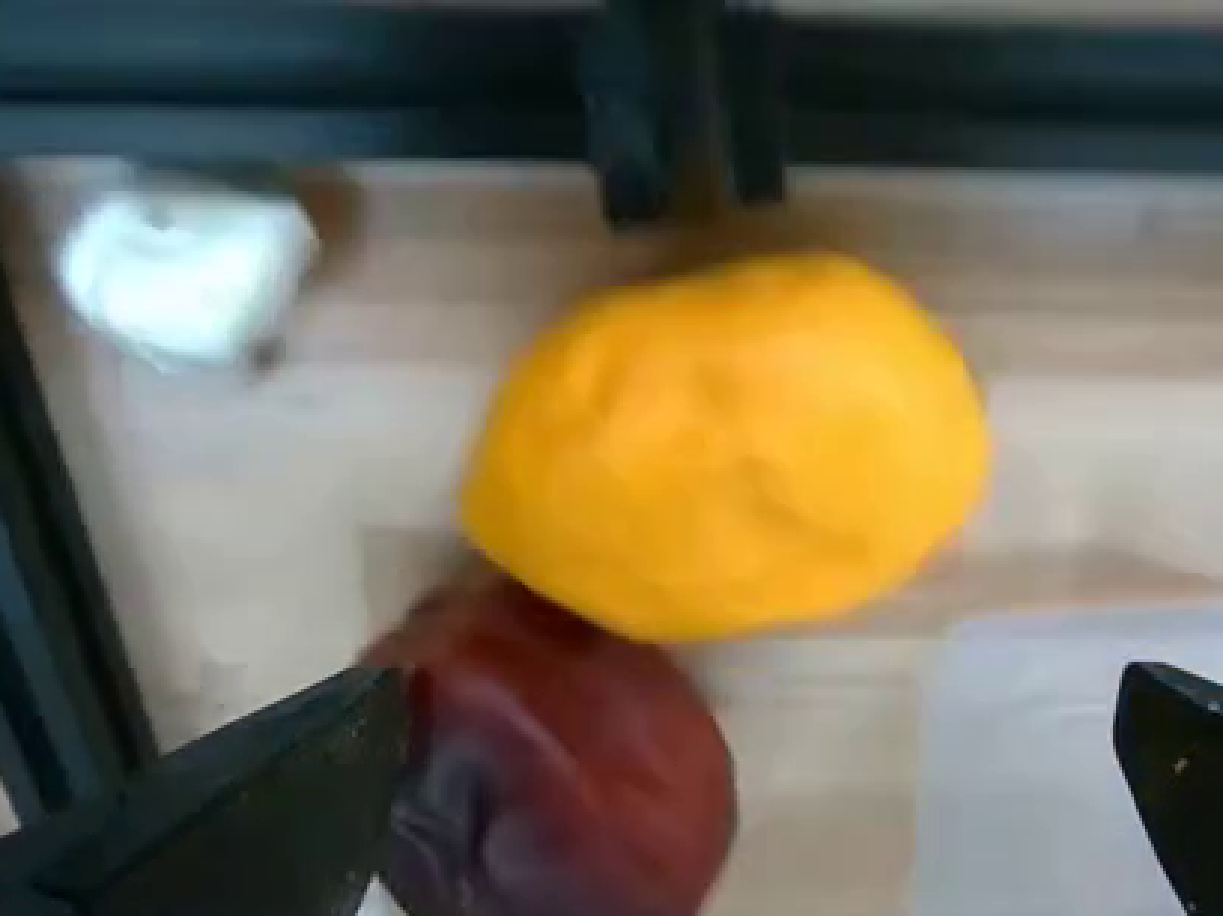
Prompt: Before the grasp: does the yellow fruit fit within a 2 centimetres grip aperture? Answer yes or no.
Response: No.

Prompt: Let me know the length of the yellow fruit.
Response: 7 centimetres.

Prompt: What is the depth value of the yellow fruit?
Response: 12 centimetres.

